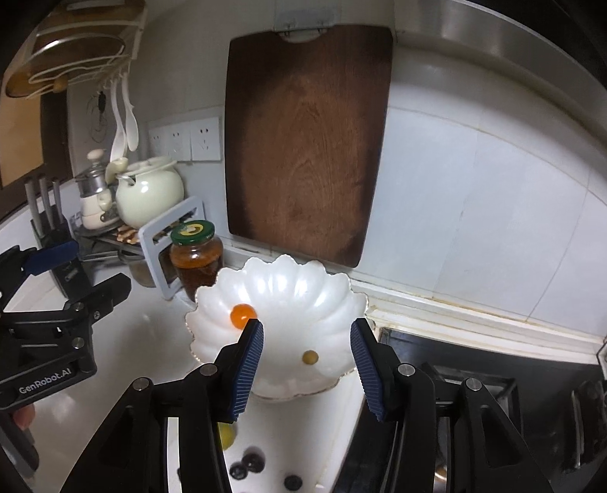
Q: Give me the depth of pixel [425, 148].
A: 29.6 cm
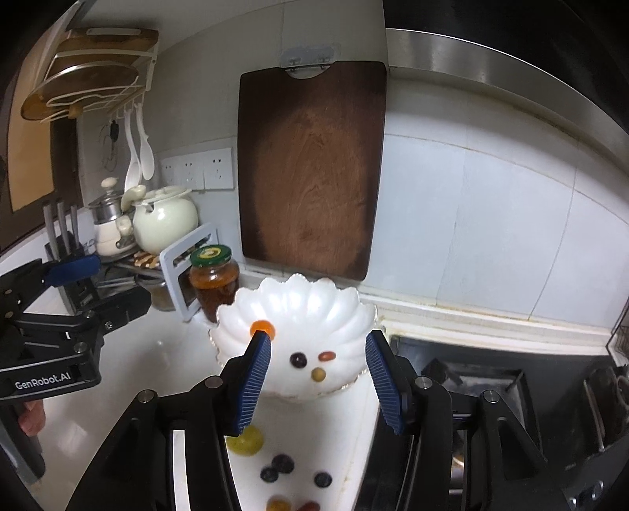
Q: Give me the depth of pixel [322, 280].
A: 50.0 cm
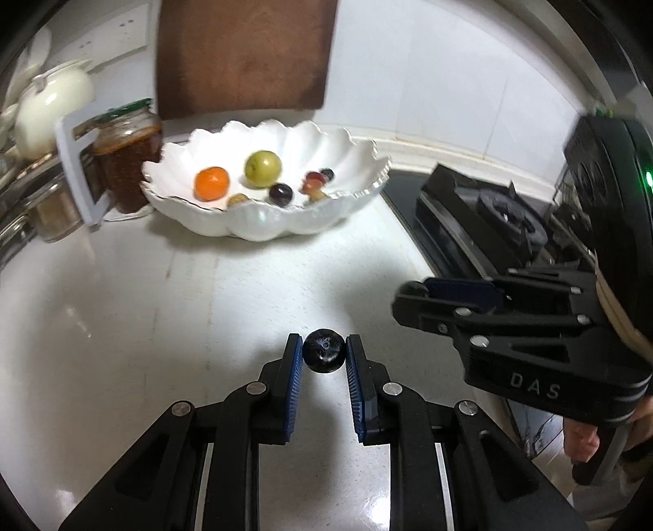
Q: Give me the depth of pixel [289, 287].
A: 20.6 cm
